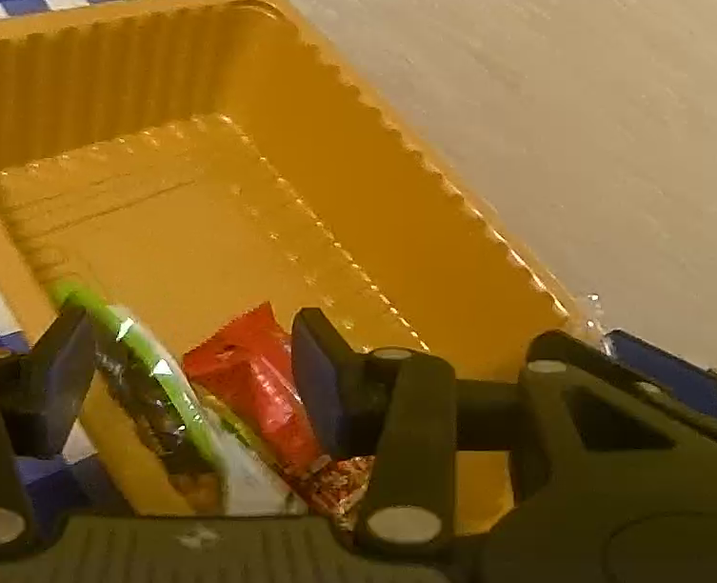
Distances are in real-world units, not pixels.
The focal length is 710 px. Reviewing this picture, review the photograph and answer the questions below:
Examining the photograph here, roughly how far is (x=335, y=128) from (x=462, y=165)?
0.090 m

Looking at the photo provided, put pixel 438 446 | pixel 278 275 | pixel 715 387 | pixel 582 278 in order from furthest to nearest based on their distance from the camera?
pixel 582 278 → pixel 278 275 → pixel 715 387 → pixel 438 446

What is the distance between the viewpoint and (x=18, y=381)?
9.5 centimetres

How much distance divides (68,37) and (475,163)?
23.0 centimetres

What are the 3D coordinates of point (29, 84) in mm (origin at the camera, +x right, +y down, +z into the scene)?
(-134, -83, 260)

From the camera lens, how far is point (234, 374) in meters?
0.264

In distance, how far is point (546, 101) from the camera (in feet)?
1.160

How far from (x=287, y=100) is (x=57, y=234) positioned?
138 mm

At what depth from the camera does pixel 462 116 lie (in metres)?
0.386

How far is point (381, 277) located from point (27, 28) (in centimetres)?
20.1

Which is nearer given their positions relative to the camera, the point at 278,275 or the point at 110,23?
the point at 110,23

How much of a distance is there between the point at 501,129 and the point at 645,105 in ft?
0.275

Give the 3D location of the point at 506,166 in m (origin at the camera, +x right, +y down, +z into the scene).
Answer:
(0.082, -0.065, 0.382)

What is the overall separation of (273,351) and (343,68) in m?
0.149

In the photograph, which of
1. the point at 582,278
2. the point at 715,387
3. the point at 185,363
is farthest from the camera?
the point at 582,278

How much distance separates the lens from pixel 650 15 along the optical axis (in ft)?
0.992

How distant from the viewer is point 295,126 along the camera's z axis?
0.353 m

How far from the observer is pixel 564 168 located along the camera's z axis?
0.362 m

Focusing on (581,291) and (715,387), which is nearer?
(715,387)

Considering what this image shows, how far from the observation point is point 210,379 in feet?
0.867

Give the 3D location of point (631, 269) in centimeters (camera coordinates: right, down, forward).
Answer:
(14.6, -0.6, 35.9)

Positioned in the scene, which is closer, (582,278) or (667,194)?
(667,194)

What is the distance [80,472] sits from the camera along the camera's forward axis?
23.3 centimetres
